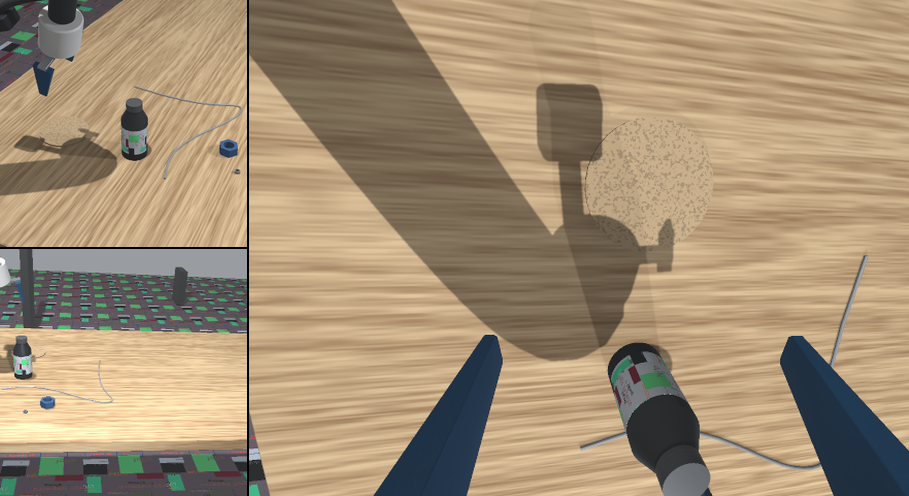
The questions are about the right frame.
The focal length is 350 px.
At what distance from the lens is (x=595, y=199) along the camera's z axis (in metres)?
0.260

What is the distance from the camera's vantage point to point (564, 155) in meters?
0.253

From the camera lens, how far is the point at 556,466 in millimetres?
328

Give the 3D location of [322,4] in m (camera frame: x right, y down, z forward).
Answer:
(-0.144, -0.140, 0.217)

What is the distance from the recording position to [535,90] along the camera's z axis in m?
0.240

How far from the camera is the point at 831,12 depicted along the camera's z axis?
0.801 ft

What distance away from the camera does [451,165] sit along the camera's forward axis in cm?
24.8

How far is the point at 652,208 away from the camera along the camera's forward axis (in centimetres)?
26.7

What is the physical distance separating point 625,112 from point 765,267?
0.598 feet

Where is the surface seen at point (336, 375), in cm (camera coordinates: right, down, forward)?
(-17.7, 9.3, 28.0)

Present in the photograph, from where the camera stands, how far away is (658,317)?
0.298m

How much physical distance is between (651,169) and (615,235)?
0.057m

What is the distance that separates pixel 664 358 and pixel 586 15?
27.5 centimetres

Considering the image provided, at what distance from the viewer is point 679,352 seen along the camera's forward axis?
12.23 inches

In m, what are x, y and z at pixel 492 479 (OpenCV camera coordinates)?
(-0.076, 0.207, 0.324)

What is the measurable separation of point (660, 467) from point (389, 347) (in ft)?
0.693
